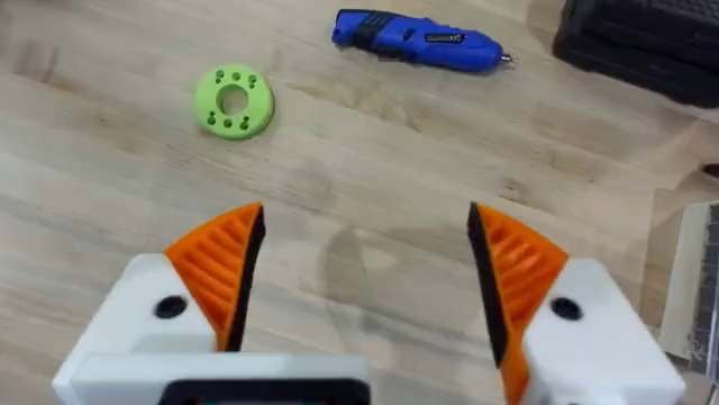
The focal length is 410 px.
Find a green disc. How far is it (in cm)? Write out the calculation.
Pixel: (238, 125)
Edges: (194, 101), (273, 101)
Apparent size = 273 − 194 = 79 px
Actual size ≈ 9.1 cm
Distance = focal length × actual size / apparent size = 410 × 9.1 / 79 = 47.2 cm
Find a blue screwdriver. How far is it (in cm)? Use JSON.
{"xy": [406, 38], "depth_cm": 48.2}
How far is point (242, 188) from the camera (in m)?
0.496
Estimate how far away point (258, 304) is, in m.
0.485
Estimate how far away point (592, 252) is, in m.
0.513
